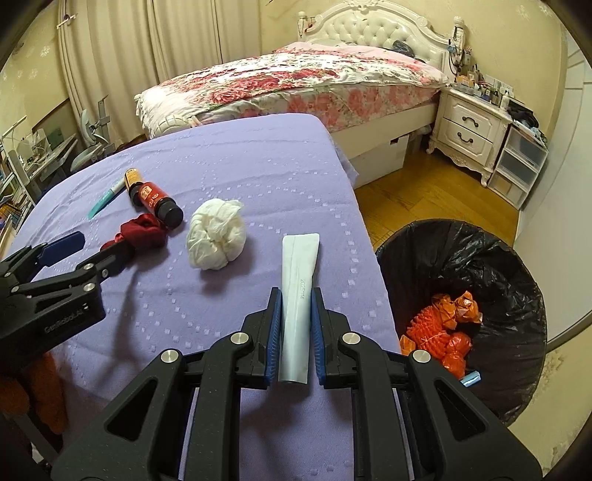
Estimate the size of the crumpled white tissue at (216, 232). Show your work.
True size: about 4.6 cm
Edge pixels: (216, 198), (216, 270)
Size in pixels = 270 - 198 = 72 px
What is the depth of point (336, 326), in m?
0.085
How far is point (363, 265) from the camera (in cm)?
14.0
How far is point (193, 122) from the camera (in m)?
0.448
